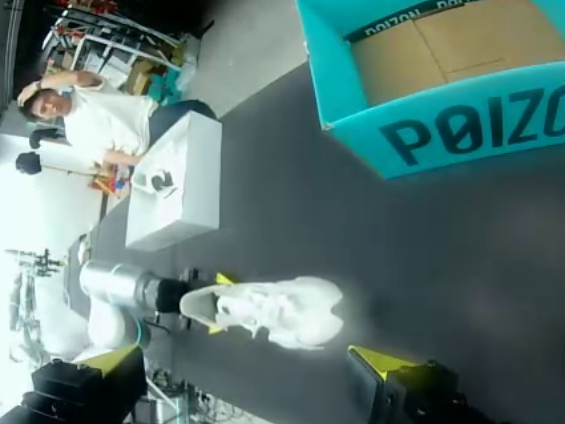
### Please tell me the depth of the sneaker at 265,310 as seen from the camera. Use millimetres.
roughly 373mm

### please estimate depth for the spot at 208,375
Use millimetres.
roughly 552mm

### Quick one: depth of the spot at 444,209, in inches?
roughly 12.5in

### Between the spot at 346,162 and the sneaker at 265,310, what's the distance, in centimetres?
roughly 25.6cm

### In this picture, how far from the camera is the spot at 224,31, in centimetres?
roughly 266.7cm

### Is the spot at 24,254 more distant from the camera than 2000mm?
no

